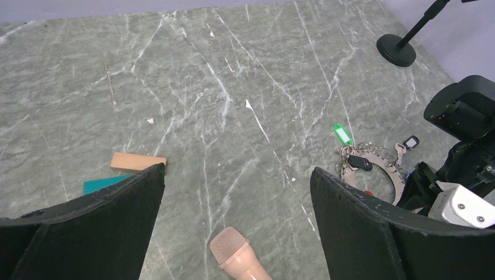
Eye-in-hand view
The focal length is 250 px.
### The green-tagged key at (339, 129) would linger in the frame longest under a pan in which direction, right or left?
right

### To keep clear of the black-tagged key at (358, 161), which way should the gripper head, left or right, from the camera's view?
left

